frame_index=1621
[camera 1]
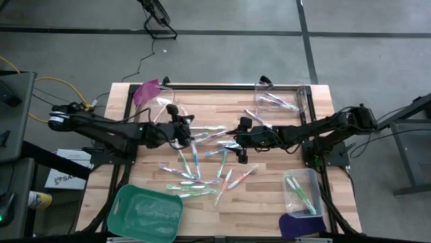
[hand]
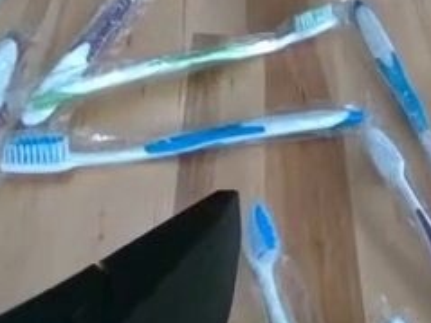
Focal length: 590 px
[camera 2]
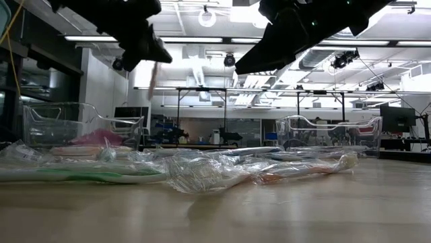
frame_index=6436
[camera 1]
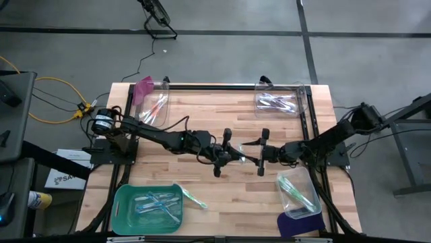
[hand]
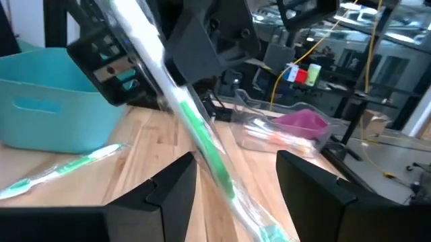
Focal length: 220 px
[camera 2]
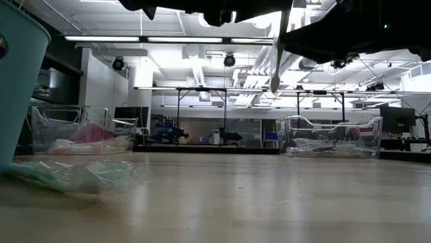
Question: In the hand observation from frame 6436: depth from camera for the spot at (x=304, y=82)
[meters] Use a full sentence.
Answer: In camera coordinates, the spot at (x=304, y=82) has a depth of 2.320 metres.

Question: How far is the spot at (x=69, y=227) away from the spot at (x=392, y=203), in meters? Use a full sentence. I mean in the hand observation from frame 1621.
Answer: The distance separating the spot at (x=69, y=227) and the spot at (x=392, y=203) is roughly 0.157 metres.

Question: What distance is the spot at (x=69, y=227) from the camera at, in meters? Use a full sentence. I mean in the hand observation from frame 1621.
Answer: The image puts the spot at (x=69, y=227) at a depth of 0.291 metres.

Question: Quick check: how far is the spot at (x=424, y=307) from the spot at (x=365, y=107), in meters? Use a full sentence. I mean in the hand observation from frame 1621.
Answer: The spot at (x=424, y=307) and the spot at (x=365, y=107) are 0.124 metres apart.

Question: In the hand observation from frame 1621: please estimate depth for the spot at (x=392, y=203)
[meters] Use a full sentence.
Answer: Judging by eye, the spot at (x=392, y=203) is 0.298 metres from the camera.

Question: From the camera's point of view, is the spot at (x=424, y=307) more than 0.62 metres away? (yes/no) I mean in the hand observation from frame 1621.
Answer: No

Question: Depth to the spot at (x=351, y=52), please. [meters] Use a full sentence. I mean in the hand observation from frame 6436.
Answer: The z-distance from the camera to the spot at (x=351, y=52) is 3.605 metres.

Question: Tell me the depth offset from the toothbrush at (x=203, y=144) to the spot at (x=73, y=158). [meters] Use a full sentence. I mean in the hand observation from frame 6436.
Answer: The difference in camera distance, the spot at (x=73, y=158) minus the toothbrush at (x=203, y=144), is 0.260 metres.

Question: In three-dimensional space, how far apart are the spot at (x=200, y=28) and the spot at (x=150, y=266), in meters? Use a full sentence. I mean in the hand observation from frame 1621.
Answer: The distance from the spot at (x=200, y=28) to the spot at (x=150, y=266) is 0.312 metres.

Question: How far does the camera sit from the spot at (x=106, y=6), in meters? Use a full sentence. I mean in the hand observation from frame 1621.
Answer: From the lens, the spot at (x=106, y=6) is about 0.379 metres away.

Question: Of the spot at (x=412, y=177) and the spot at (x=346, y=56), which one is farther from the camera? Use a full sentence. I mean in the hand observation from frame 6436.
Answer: Comparing how far the spot at (x=346, y=56) and the spot at (x=412, y=177) are from the camera, the farther is the spot at (x=346, y=56).

